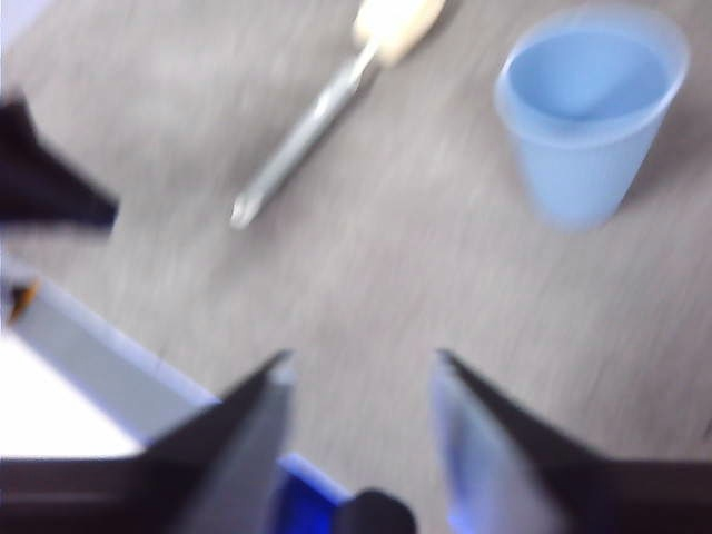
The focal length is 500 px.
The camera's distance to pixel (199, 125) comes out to 19 inches.
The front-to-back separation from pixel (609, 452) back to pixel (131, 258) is 7 inches.
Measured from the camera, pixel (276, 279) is 15 inches away.
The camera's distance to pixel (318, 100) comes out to 17 inches.
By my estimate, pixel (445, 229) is 14 inches from the camera.
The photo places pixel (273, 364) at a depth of 5 inches.
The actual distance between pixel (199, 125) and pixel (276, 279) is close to 8 inches.
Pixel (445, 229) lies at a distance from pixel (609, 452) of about 7 inches.
